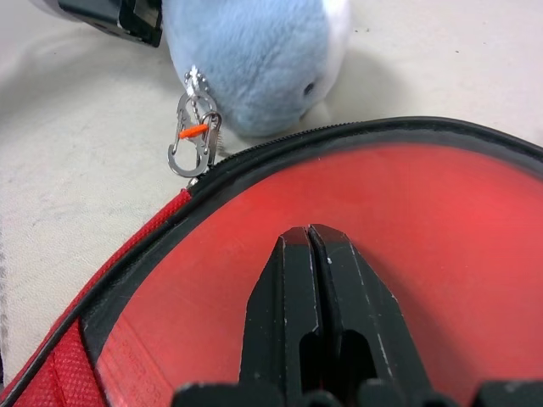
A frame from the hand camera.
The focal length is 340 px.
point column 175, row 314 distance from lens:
95 millimetres
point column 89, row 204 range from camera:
146 millimetres
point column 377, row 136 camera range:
126 millimetres
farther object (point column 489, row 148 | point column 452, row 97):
Point column 452, row 97
